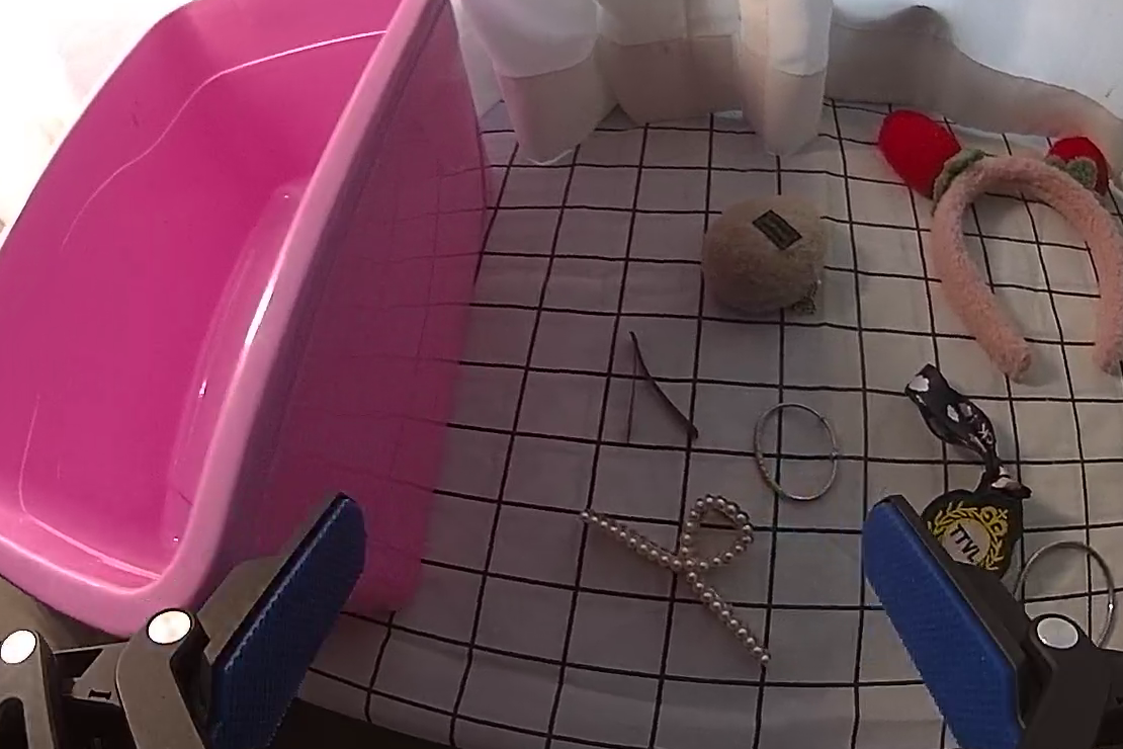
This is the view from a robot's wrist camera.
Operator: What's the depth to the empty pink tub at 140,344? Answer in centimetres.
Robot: 31.6 centimetres
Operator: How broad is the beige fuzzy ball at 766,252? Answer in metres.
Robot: 0.068 metres
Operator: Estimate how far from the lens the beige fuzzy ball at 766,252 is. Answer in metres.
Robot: 0.319 metres
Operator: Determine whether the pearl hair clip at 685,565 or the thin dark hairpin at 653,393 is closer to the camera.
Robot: The pearl hair clip
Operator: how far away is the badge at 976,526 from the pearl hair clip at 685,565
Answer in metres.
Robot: 0.143 metres
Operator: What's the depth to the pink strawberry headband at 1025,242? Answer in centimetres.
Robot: 35.1 centimetres
